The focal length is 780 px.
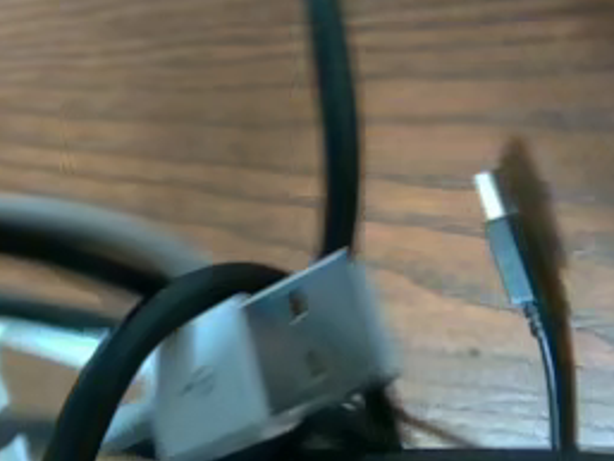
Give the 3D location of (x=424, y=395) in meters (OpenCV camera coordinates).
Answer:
(0.032, 0.046, 0.218)

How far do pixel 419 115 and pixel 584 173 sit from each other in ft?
0.151

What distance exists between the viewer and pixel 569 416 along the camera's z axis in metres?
0.199

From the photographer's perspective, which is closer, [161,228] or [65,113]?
[161,228]

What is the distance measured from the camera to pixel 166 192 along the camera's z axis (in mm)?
269

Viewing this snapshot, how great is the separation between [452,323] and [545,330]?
2.4cm

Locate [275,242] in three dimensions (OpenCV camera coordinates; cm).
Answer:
(-1.0, 0.4, 24.4)

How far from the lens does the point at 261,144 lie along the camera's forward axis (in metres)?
0.248

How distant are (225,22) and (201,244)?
0.073m

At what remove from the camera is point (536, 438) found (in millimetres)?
203

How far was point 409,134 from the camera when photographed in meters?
0.222

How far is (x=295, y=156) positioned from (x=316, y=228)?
2.3 centimetres

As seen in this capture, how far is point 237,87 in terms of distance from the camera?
25.3cm

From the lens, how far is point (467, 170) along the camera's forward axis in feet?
0.701

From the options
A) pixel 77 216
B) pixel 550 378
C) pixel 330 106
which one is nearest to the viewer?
pixel 550 378

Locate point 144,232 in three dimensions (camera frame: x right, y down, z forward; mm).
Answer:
(-58, 1, 273)

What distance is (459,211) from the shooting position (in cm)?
21.4

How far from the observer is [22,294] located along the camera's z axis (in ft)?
1.018

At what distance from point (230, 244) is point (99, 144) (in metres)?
0.072

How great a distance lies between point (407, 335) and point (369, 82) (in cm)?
7.3

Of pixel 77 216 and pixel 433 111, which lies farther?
pixel 77 216

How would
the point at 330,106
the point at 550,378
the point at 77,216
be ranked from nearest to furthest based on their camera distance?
1. the point at 550,378
2. the point at 330,106
3. the point at 77,216

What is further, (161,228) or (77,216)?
(77,216)
